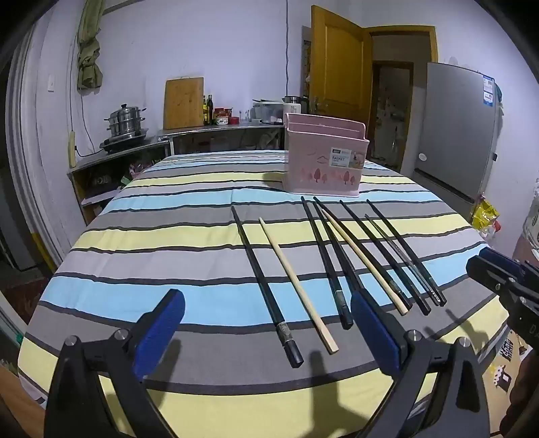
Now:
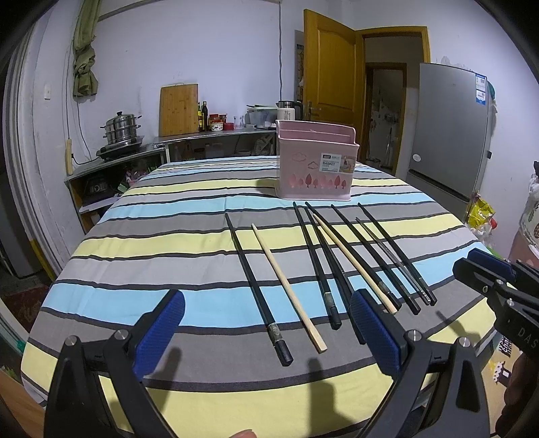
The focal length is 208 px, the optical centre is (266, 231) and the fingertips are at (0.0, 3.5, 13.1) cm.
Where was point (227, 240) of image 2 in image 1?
[234, 234]
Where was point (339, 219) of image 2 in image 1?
[348, 215]
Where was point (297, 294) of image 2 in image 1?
[307, 291]
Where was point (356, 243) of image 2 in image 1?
[366, 240]
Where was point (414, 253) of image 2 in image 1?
[424, 252]
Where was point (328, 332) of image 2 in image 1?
[339, 332]
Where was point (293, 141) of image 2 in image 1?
[303, 134]
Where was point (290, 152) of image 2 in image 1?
[299, 146]
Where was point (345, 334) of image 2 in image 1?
[357, 334]
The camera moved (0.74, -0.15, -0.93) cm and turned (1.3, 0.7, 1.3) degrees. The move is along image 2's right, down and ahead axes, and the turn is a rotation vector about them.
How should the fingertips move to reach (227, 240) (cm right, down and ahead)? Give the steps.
In image 1: (234, 234)
Lens distortion: small
Without the rotation = (234, 234) rotated by (-1.3, -0.7, -1.3) degrees = (232, 239)
Disparity in x = 232 − 227 = 5 px, too small to triangulate
Estimated depth ≈ 26.1 cm
Right of the camera = (x − centre x) × depth ÷ focal length = (227 − 266) × 26.1 ÷ 208 = -4.9 cm
Down from the camera = (y − centre y) × depth ÷ focal length = (240 − 231) × 26.1 ÷ 208 = 1.1 cm
From the fingertips = (right, down, depth) − fingertips = (-4.9, 1.1, 26.1) − (0.0, 3.5, 13.1) = (-4.9, -2.4, 13.0) cm
Between the fingers? no
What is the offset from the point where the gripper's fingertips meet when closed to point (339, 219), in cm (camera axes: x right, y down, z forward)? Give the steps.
In image 1: (348, 215)
Lens distortion: small
Without the rotation = (348, 215) rotated by (-1.3, -0.7, -1.3) degrees = (345, 218)
Disparity in x = 345 − 339 = 6 px, too small to triangulate
Estimated depth ≈ 31.1 cm
Right of the camera ≈ 11.3 cm
Down from the camera ≈ -1.8 cm
From the fingertips = (right, down, depth) − fingertips = (11.3, -1.8, 31.1) − (0.0, 3.5, 13.1) = (11.3, -5.3, 18.0) cm
Between the fingers? no
